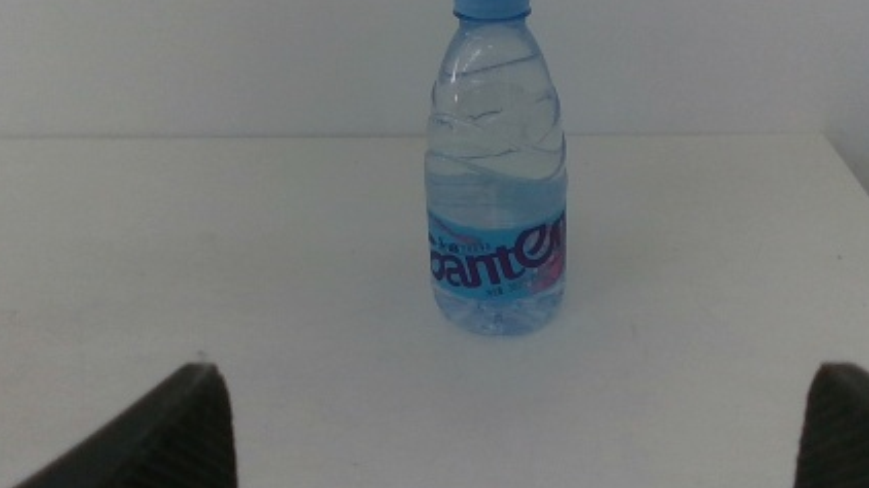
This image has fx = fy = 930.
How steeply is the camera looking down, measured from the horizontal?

30 deg.

